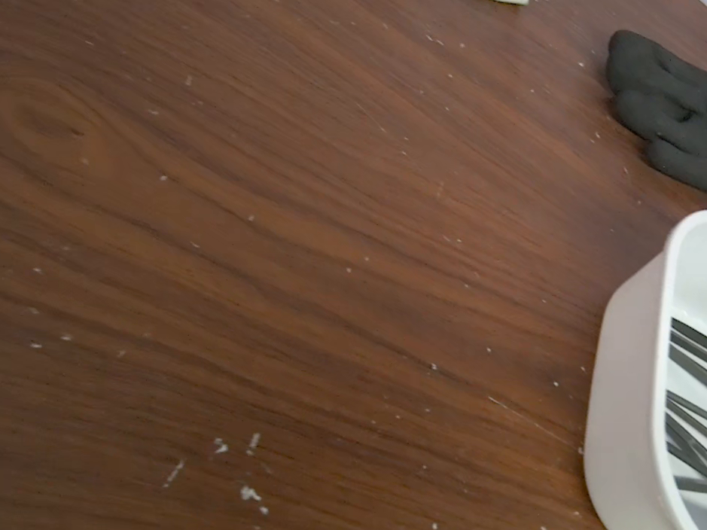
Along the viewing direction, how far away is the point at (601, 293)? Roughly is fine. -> about 26 cm
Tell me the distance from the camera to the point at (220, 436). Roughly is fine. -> about 20 cm
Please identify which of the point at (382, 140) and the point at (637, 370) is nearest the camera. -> the point at (637, 370)
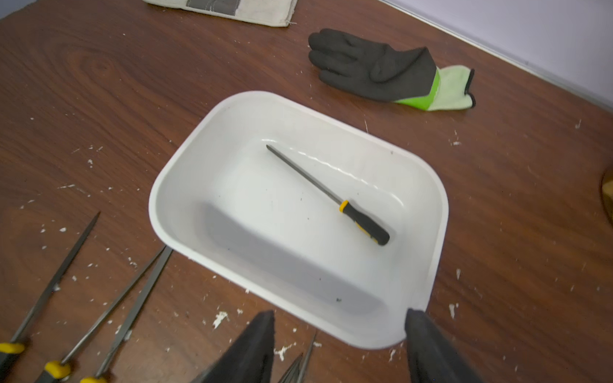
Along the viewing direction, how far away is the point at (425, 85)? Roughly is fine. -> about 34 cm
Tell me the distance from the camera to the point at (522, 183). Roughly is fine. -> about 30 cm
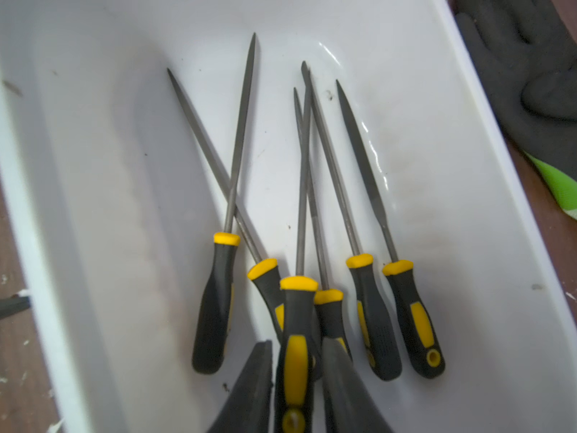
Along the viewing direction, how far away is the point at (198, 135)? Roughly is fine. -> about 14 cm
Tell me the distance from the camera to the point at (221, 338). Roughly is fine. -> about 11 cm
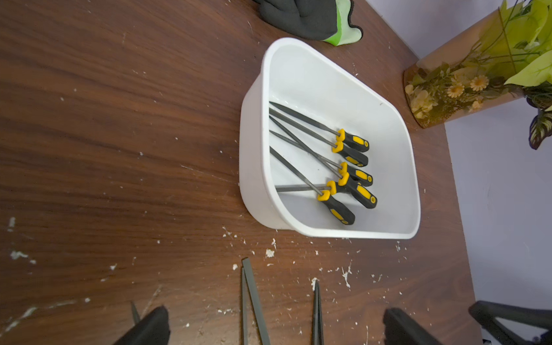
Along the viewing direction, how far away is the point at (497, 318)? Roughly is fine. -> about 17 cm
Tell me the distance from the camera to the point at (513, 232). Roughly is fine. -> about 54 cm
